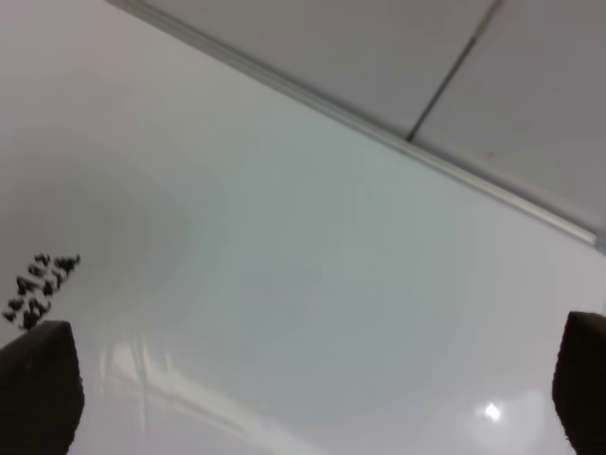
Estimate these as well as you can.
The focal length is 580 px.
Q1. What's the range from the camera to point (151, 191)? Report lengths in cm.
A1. 55.7

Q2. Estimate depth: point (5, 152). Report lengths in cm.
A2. 54.4

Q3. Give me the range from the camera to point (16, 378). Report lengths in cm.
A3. 9.5

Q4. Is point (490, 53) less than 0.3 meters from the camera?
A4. no

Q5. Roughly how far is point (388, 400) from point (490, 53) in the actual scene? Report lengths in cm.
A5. 32.7

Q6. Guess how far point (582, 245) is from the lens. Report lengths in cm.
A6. 64.6

